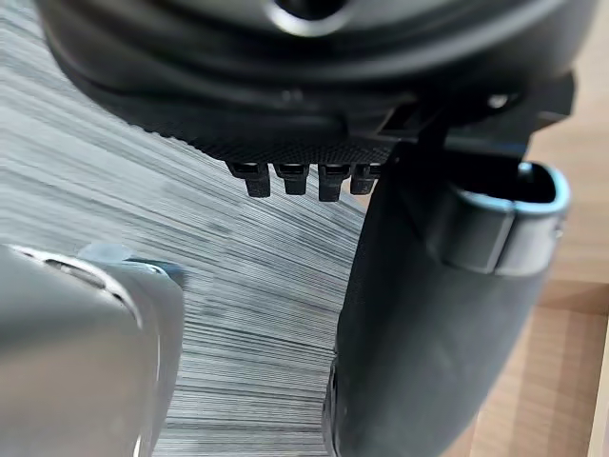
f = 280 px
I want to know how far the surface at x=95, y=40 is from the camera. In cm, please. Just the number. 4.2
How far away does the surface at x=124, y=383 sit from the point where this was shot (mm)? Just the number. 113
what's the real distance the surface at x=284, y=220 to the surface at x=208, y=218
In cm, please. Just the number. 17.4
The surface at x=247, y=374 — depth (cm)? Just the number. 63.7
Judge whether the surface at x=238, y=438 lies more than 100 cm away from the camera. No
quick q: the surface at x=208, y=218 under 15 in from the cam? No
